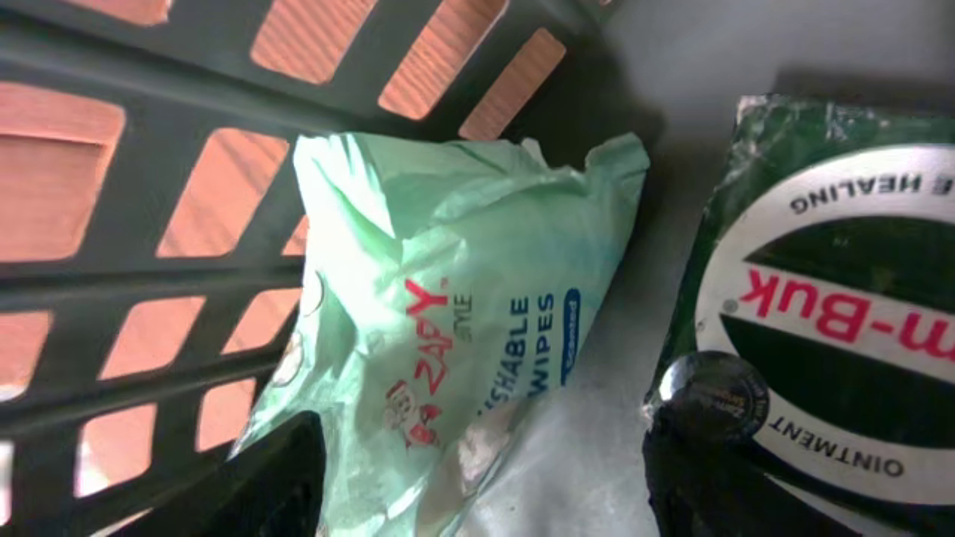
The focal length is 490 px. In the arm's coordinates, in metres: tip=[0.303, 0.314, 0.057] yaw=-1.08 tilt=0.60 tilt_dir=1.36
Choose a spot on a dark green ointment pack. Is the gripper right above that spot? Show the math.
Dark green ointment pack: at (836, 328)
Spot straight below the gripper: (476, 440)
Offset right in the image ≈ 0.059 m
Offset up in the image ≈ 0.025 m
Image right, in the arm's axes = (cos(yaw), sin(yaw)) = (cos(-1.08), sin(-1.08)) = (0.471, -0.882)
Image up, in the arm's axes = (-sin(yaw), cos(yaw)) = (0.882, 0.471)
Move = offset right × image right + offset up × image up = 0.059 × (0.471, -0.882) + 0.025 × (0.882, 0.471) = (0.050, -0.040) m
Target = tip + move = (0.303, 0.314) + (0.050, -0.040) = (0.353, 0.274) m
Distance to move = √(0.050² + (-0.040)²) = 0.064 m
Lined up (within 0.02 m)? 0.064 ≥ 0.02, so no
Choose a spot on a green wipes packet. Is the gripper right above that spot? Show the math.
Green wipes packet: at (446, 328)
Spot straight below the gripper: (476, 440)
Offset right in the image ≈ 0.002 m
Offset up in the image ≈ 0.024 m
Image right, in the arm's axes = (cos(yaw), sin(yaw)) = (cos(-1.08), sin(-1.08)) = (0.471, -0.882)
Image up, in the arm's axes = (-sin(yaw), cos(yaw)) = (0.882, 0.471)
Move = offset right × image right + offset up × image up = 0.002 × (0.471, -0.882) + 0.024 × (0.882, 0.471) = (0.022, 0.010) m
Target = tip + move = (0.303, 0.314) + (0.022, 0.010) = (0.325, 0.324) m
Distance to move = √(0.022² + 0.010²) = 0.024 m
Lined up (within 0.02 m)? 0.024 ≥ 0.02, so no
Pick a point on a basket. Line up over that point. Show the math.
Basket: at (135, 269)
Spot straight below the gripper: (476, 440)
Offset right in the image ≈ -0.039 m
Offset up in the image ≈ 0.035 m
Image right, in the arm's axes = (cos(yaw), sin(yaw)) = (cos(-1.08), sin(-1.08)) = (0.471, -0.882)
Image up, in the arm's axes = (-sin(yaw), cos(yaw)) = (0.882, 0.471)
Move = offset right × image right + offset up × image up = -0.039 × (0.471, -0.882) + 0.035 × (0.882, 0.471) = (0.013, 0.051) m
Target = tip + move = (0.303, 0.314) + (0.013, 0.051) = (0.316, 0.365) m
Distance to move = √(0.013² + 0.051²) = 0.053 m
Lined up to begin with (within 0.02 m)? 0.053 ≥ 0.02, so no
